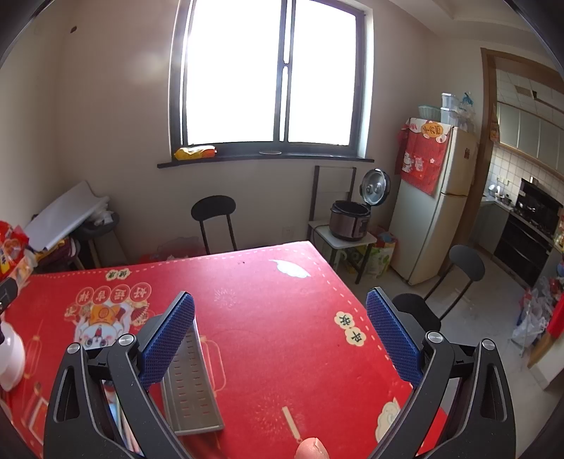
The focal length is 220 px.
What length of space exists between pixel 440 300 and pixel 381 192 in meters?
1.15

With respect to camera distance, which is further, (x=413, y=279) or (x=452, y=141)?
(x=413, y=279)

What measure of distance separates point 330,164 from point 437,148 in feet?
2.78

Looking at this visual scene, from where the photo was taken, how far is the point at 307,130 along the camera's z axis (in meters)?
1.49

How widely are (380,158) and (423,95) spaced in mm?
843

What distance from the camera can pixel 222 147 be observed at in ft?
4.34

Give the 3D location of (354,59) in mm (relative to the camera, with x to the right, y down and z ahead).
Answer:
(619, -1427, 1265)

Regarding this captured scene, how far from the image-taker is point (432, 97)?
1393mm

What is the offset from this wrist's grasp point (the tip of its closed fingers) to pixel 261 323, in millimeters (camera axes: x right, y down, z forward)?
(-42, 177, 363)

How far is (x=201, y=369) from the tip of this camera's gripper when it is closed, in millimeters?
374

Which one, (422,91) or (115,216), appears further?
(422,91)

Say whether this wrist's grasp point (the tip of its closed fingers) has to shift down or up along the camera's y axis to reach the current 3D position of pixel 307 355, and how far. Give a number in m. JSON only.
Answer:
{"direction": "down", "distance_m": 0.225}

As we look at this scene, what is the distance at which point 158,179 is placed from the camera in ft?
3.80

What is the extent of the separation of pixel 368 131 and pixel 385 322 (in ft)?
5.79

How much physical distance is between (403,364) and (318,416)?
360 mm

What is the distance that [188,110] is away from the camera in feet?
3.72

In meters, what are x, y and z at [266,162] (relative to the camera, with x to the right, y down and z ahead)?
(-0.073, -0.460, 1.349)

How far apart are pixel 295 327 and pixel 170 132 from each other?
1227 mm

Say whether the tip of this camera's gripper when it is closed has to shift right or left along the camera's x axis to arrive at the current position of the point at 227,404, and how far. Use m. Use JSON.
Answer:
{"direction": "left", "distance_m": 0.095}

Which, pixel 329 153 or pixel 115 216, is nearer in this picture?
pixel 115 216

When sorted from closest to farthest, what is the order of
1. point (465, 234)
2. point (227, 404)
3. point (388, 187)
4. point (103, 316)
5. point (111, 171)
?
point (227, 404) → point (103, 316) → point (111, 171) → point (388, 187) → point (465, 234)

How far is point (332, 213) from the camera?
1420 mm

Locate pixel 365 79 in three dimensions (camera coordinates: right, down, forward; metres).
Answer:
(0.707, -1.249, 1.326)

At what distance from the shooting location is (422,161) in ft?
4.43

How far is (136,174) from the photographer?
3.586 feet

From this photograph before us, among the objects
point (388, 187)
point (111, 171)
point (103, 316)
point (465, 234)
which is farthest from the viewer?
point (465, 234)

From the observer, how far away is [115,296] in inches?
19.74
